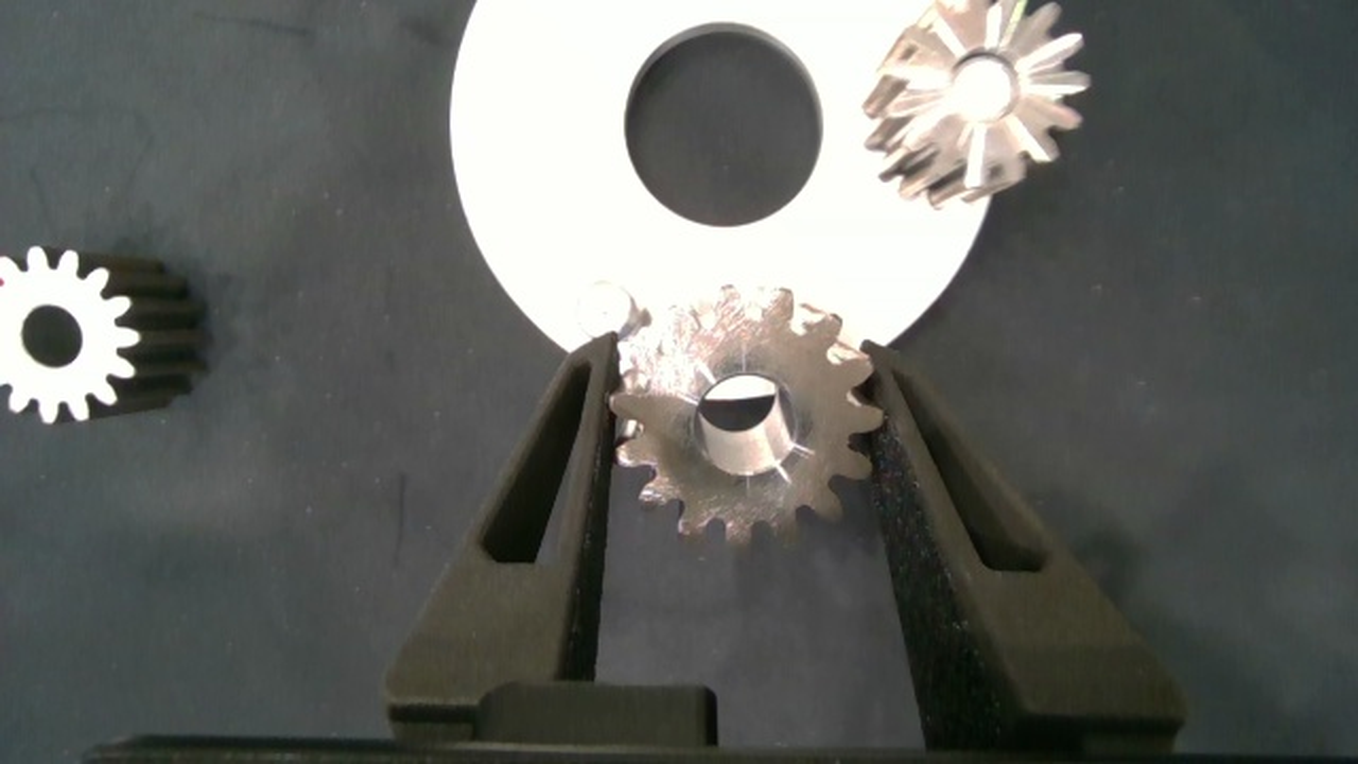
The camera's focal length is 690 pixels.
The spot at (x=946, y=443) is 8.9 cm above the table.
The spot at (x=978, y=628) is 11.4 cm above the table.
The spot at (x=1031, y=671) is 11.9 cm above the table.
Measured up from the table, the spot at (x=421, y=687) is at 12.1 cm.
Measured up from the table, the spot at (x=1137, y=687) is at 12.1 cm.
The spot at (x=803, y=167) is 0.0 cm above the table.
